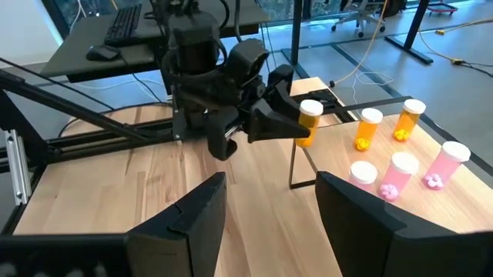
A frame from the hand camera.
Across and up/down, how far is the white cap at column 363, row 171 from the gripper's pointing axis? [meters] 0.108 meters right, 0.070 meters down
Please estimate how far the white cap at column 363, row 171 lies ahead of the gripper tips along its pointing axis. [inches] about 5.4 inches
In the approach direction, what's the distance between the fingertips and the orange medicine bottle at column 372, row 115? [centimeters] about 22.6 centimeters
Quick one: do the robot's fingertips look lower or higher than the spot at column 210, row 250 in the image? higher
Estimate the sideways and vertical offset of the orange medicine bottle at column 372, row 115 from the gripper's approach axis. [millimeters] 150 millimeters right, 33 millimeters down
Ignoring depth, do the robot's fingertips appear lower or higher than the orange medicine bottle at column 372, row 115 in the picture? lower
